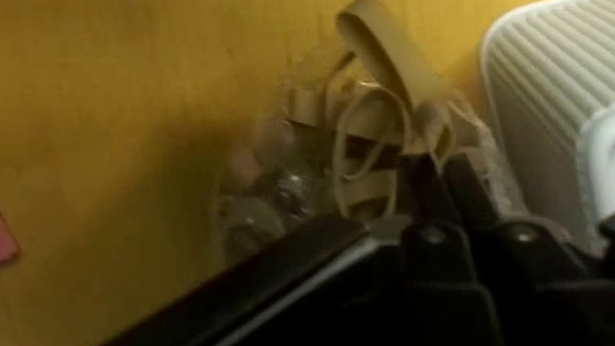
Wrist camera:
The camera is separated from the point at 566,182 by 10 in.
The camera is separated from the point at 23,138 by 17 in.
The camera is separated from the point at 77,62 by 16 in.
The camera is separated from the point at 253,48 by 16 in.
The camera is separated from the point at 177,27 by 16 in.
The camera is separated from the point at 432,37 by 15 in.
